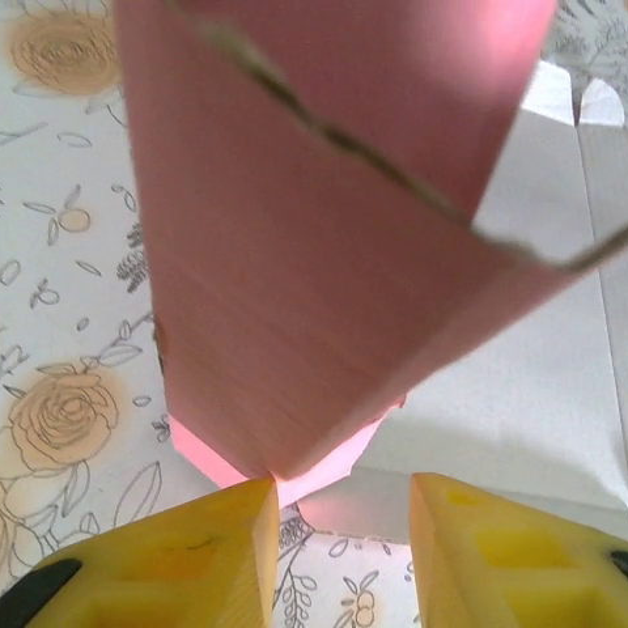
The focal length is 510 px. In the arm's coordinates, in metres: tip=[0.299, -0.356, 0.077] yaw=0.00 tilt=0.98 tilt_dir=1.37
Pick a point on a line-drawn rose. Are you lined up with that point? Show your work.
Line-drawn rose: at (64, 419)
Spot straight below the gripper: (287, 533)
Offset right in the image ≈ -0.064 m
Offset up in the image ≈ 0.028 m
Image right, in the arm's axes = (cos(yaw), sin(yaw)) = (cos(0.00), sin(0.00)) = (1.000, 0.000)
Image up, in the arm's axes = (-sin(yaw), cos(yaw)) = (0.000, 1.000)
Move = offset right * image right + offset up * image up = -0.064 * (1.000, 0.000) + 0.028 * (0.000, 1.000) = (-0.064, 0.028) m
Target = tip + move = (0.299, -0.356) + (-0.064, 0.028) = (0.235, -0.328) m
Distance to move = sqrt((-0.064)^2 + 0.028^2) = 0.070 m
Lined up (within 0.02 m)? 0.070 >= 0.02, so no
